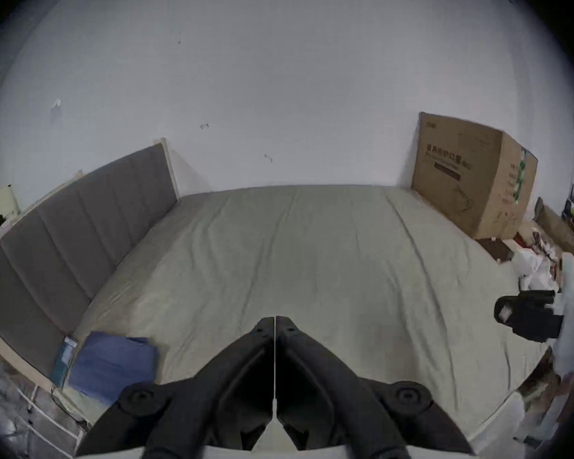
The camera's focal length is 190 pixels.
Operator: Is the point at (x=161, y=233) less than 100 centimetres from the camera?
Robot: yes
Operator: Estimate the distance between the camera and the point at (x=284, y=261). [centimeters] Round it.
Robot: 53 centimetres
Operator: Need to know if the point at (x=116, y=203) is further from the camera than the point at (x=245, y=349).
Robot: yes
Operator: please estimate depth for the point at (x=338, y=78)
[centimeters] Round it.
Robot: 79 centimetres
